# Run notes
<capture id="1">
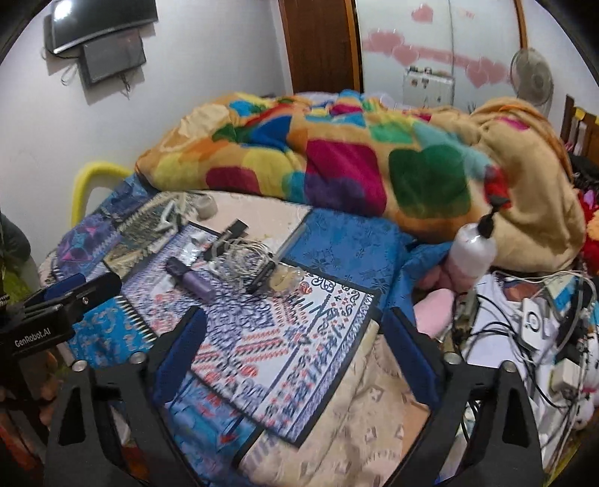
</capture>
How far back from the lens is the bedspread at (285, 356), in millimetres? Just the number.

202

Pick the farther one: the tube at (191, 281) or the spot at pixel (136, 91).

spot at pixel (136, 91)

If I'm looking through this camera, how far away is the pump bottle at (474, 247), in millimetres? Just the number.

235

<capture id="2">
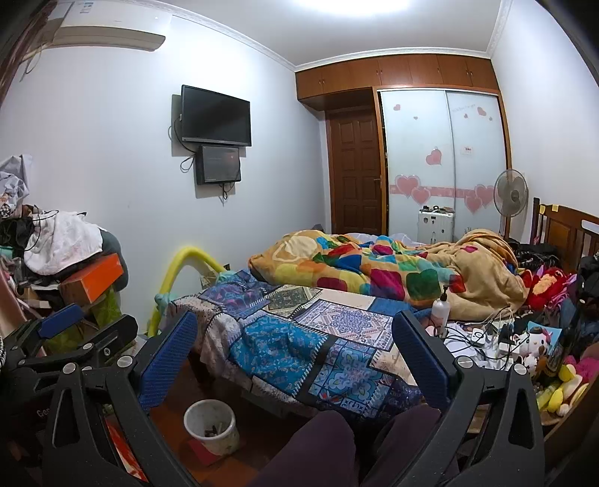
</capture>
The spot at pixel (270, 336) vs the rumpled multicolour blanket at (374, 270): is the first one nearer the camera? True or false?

true

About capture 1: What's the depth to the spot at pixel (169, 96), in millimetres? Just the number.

1138

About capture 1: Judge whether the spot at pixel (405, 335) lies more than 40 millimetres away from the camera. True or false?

true

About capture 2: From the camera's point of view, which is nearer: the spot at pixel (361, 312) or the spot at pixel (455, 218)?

spot at pixel (361, 312)

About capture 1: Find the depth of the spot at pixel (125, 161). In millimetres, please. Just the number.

1039

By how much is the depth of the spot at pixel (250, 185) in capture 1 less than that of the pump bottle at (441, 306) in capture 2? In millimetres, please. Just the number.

212

